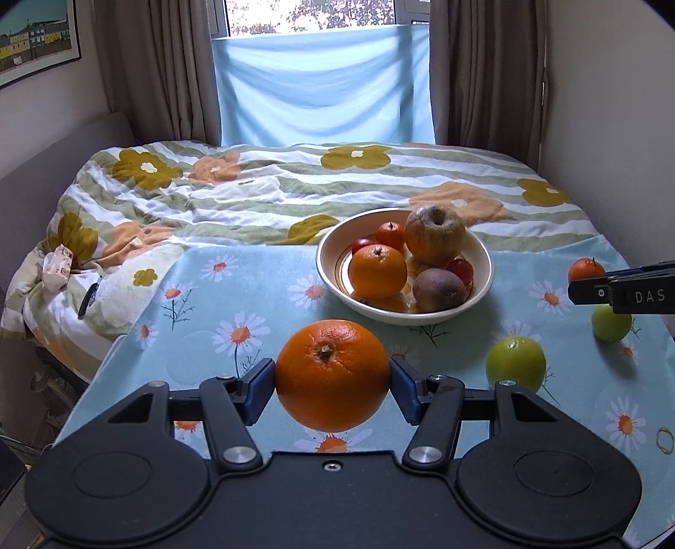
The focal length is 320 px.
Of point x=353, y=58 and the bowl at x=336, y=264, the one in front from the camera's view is the bowl at x=336, y=264.
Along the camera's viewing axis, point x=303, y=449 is 224 mm out.
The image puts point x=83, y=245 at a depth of 773 mm.
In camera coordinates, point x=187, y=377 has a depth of 280 mm.
